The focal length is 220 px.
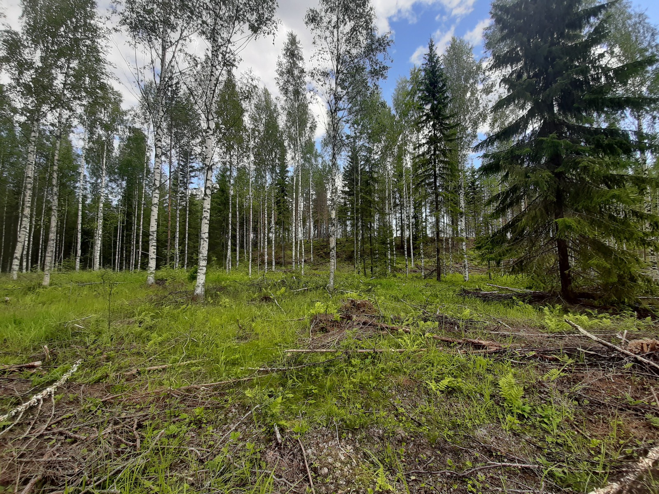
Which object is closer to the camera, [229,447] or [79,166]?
[229,447]

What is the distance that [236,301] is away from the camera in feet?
21.3

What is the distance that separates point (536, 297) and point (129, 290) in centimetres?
1378

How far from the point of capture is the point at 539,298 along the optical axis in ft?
23.0

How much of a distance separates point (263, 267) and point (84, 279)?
13713 millimetres

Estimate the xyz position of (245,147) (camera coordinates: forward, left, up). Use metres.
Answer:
(16.34, 6.28, 7.38)

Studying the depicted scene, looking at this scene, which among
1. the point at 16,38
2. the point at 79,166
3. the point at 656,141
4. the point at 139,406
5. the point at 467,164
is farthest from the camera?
the point at 79,166

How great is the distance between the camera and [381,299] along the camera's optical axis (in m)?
6.69

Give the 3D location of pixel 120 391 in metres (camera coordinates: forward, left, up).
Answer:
(2.56, 2.45, -1.69)

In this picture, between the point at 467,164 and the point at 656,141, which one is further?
the point at 467,164

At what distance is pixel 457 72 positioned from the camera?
1388 centimetres

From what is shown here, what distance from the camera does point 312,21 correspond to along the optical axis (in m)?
10.2

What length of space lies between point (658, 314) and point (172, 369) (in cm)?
971

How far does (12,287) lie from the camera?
738cm

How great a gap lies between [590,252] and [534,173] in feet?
8.21

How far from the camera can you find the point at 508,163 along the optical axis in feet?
22.2

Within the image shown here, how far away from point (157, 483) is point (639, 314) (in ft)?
31.4

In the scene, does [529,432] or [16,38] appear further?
[16,38]

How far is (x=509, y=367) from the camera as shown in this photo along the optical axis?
2.80m

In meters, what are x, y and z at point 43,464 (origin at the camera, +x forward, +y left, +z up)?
(1.62, 2.11, -1.61)

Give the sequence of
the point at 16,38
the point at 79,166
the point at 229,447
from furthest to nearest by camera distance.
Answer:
the point at 79,166 > the point at 16,38 > the point at 229,447

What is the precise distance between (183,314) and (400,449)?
510 centimetres

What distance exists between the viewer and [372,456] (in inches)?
71.7
